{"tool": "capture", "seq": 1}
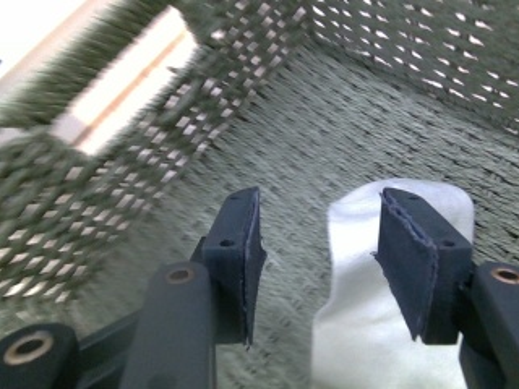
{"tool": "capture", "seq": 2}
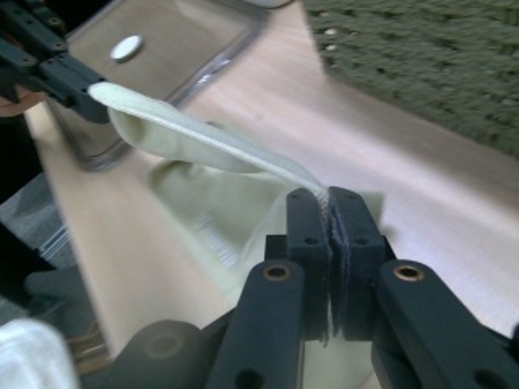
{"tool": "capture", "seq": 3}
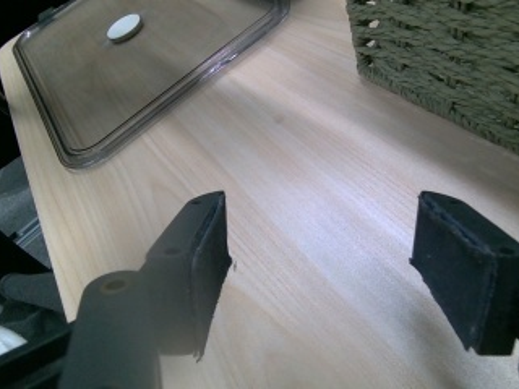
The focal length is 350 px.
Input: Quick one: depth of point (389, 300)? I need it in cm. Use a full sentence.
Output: The distance between the camera and point (389, 300) comes out to 12.9 cm.
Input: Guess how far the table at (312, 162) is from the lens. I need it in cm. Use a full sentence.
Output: The table at (312, 162) sits 17.8 cm from the camera.
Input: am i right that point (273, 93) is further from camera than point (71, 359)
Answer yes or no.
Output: yes
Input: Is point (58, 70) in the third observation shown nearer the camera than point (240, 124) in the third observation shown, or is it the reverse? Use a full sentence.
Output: Of the two, point (58, 70) in the third observation shown and point (240, 124) in the third observation shown, the one nearest the camera is point (240, 124) in the third observation shown.
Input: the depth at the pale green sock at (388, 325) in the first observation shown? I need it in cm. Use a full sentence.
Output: The z-distance from the camera to the pale green sock at (388, 325) in the first observation shown is 16.2 cm.
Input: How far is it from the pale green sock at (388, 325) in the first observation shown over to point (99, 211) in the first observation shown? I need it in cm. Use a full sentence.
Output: The real-world distance between the pale green sock at (388, 325) in the first observation shown and point (99, 211) in the first observation shown is approximately 16.3 cm.
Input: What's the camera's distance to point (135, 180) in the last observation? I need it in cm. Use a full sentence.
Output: The camera sees point (135, 180) in the last observation at a depth of 22.3 cm.
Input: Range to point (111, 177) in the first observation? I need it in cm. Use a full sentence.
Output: Seen from the camera, point (111, 177) in the first observation lies at a depth of 19.6 cm.
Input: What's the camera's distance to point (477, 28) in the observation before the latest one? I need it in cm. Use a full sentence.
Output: By my estimate, point (477, 28) in the observation before the latest one is 12.0 cm from the camera.
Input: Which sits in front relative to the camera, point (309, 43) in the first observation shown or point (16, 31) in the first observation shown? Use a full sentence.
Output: Out of point (309, 43) in the first observation shown and point (16, 31) in the first observation shown, closest to the camera is point (309, 43) in the first observation shown.
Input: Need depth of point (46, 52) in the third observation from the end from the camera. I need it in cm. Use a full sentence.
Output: The z-distance from the camera to point (46, 52) in the third observation from the end is 23.0 cm.
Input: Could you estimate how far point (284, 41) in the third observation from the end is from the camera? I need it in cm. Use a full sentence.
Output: Along the camera's viewing axis, point (284, 41) in the third observation from the end is 24.0 cm out.
